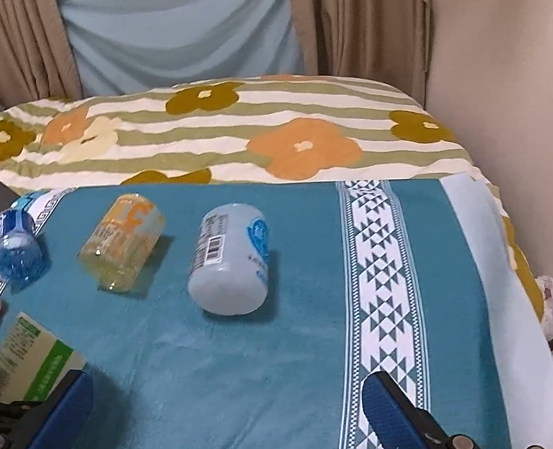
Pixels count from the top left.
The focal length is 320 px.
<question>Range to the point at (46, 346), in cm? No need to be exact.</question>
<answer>15 centimeters.</answer>
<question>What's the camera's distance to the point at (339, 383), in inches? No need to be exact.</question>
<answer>8 inches.</answer>
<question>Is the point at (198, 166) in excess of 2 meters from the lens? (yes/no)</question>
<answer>No.</answer>
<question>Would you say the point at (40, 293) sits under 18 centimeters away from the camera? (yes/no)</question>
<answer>No.</answer>
